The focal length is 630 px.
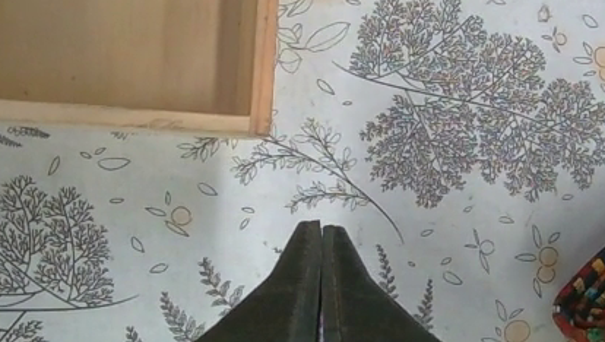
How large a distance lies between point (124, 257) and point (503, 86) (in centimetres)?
17.3

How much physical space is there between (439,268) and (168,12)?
0.152 meters

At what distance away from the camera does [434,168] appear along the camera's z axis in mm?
266

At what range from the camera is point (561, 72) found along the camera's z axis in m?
0.278

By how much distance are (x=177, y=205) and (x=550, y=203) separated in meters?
0.163

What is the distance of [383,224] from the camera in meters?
0.262

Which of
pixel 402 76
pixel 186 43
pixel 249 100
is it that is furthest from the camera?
pixel 402 76

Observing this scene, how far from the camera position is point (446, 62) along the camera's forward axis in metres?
0.265

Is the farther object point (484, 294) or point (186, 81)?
point (484, 294)

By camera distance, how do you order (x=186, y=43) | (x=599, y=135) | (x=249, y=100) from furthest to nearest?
1. (x=599, y=135)
2. (x=186, y=43)
3. (x=249, y=100)

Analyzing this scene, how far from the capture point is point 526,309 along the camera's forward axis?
27.7 centimetres

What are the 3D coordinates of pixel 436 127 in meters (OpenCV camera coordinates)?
(0.057, -0.019, 0.265)

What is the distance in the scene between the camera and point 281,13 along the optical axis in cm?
25.0

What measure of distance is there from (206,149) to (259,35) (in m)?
0.062

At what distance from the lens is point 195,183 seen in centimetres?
24.5

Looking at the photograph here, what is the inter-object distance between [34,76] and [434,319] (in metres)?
0.185

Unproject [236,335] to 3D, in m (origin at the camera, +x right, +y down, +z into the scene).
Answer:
(-0.009, 0.022, 0.085)

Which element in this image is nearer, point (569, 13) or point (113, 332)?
point (113, 332)

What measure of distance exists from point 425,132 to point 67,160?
0.142 m

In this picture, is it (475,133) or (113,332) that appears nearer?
(113,332)

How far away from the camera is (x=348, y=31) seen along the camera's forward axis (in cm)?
25.6

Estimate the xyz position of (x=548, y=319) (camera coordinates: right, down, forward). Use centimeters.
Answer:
(11.2, 6.7, 28.0)

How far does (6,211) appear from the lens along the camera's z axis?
0.231 meters
